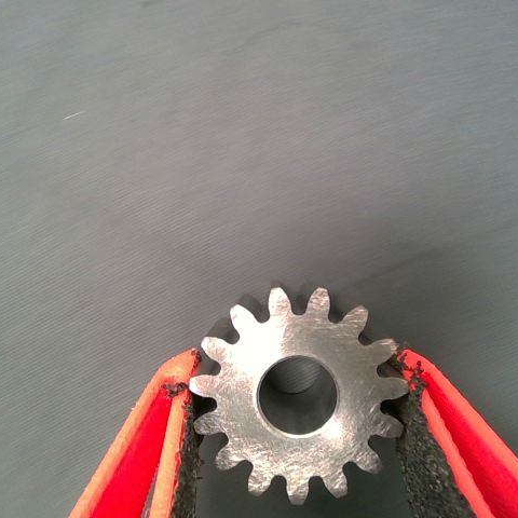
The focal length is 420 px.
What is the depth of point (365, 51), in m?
0.107
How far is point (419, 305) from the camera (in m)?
0.106
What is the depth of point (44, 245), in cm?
11.2
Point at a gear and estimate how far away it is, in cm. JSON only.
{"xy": [297, 458], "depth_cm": 7.6}
